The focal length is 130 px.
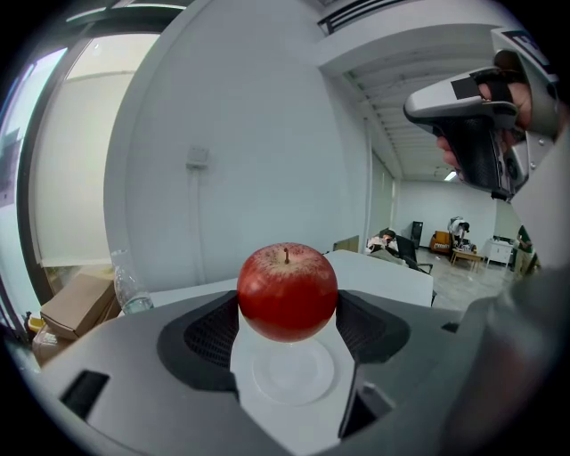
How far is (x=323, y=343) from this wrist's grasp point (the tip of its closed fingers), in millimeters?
274

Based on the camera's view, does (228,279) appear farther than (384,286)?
Yes

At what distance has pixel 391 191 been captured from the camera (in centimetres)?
390.3

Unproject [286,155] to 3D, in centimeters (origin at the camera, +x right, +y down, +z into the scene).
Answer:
(-0.3, -41.6, 72.6)

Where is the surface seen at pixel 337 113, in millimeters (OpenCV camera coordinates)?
(489, -1086, 1014)

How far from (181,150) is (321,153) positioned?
0.901 metres

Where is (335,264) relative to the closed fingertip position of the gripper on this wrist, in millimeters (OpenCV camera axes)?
(253, 149, 577)

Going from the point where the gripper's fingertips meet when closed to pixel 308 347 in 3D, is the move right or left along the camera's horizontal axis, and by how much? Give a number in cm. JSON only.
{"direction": "right", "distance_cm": 4.0}

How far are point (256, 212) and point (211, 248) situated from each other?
273 millimetres

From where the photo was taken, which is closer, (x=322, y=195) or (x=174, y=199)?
(x=174, y=199)

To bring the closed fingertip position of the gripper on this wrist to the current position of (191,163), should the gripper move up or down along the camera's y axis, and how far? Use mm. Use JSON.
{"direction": "up", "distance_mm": 301}

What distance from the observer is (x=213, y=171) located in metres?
0.502

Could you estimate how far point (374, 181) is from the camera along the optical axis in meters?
2.392

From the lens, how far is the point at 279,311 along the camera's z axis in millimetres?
65

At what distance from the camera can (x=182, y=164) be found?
416 mm

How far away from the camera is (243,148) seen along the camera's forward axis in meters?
0.564

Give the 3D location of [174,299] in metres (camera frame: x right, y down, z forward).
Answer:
(-0.376, 0.244, 0.336)

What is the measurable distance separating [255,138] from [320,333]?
0.811m

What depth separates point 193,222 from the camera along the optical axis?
1.594 ft

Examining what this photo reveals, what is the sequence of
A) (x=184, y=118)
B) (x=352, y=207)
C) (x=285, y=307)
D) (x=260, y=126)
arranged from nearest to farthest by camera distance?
1. (x=285, y=307)
2. (x=184, y=118)
3. (x=260, y=126)
4. (x=352, y=207)

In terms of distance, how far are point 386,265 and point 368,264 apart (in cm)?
11.2

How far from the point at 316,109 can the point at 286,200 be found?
30.55 inches

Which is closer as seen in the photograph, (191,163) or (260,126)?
(191,163)

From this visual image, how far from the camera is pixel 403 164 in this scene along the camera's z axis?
3.340m

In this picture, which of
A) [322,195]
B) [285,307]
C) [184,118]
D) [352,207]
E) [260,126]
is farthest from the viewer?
[352,207]

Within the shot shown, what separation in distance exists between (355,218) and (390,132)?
2.193m

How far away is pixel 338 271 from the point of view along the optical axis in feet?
1.997
